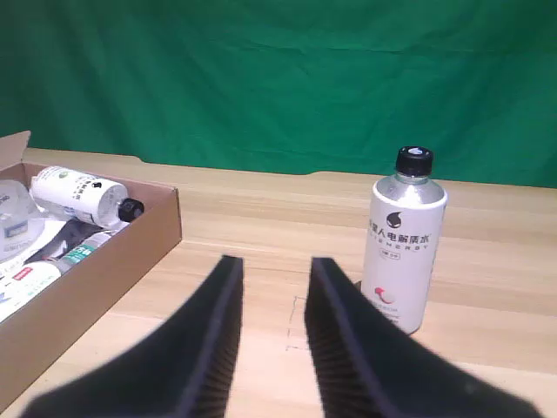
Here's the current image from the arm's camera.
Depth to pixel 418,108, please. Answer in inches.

That's 38.6 in.

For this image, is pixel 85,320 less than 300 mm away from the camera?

no

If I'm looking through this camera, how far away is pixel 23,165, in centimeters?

63.9 cm, roughly.

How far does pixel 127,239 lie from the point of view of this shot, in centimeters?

47.7 cm.

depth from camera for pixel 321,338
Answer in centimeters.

Depth: 10.1 cm.

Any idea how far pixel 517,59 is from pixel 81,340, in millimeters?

Close to 940 mm.

